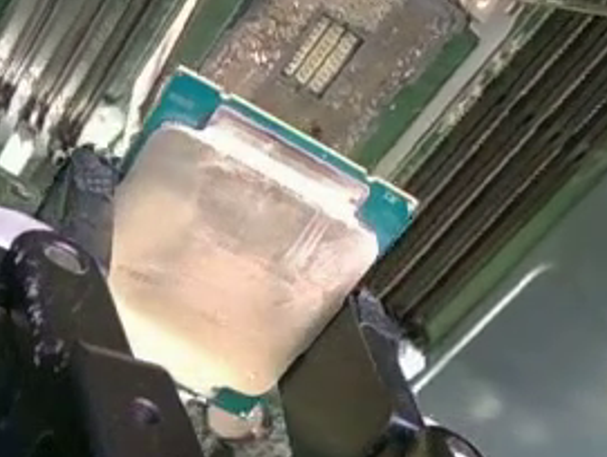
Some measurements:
In this picture, how far from the camera is the spot at [131, 381], in centimetres? Roughly is fine. Just the number.

9

Is the camera more than 20 cm away from the cpu at [240, 249]?

No

I want to know how far the spot at [565, 124] is from the camera. I need it in centimetres. Roughly is fine. Just the number.

26

Estimate, in the real 3D scene, the distance from the spot at [285, 63] to the cpu at [240, 249]. I need it in centimetres. Roughly is fine. Just the number.

11

What's the length of the vector from the spot at [496, 446] to the spot at [424, 249], in centimetres? Roughly is fine. Just the number.

6

